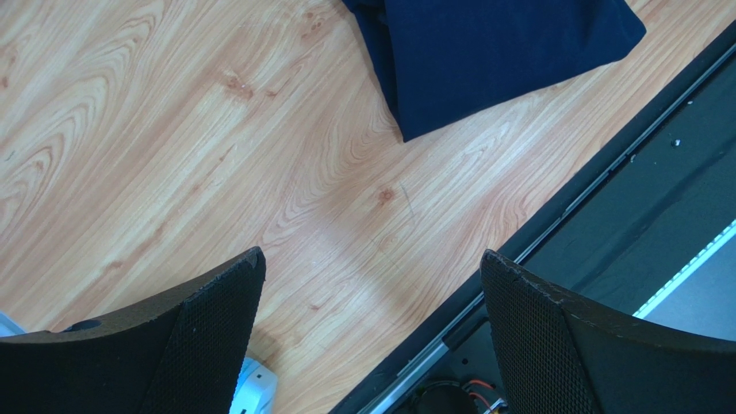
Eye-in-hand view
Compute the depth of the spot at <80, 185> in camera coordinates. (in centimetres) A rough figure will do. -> That's 35cm.
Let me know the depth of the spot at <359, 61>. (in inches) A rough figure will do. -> 13in from the camera.
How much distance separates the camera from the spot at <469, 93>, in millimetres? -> The camera is 342mm from the spot at <469, 93>.
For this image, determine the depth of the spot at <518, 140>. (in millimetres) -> I'd say 352mm.
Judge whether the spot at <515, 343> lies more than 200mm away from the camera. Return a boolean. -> False
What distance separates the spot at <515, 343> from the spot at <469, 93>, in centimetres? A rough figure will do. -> Somewhere around 28cm.
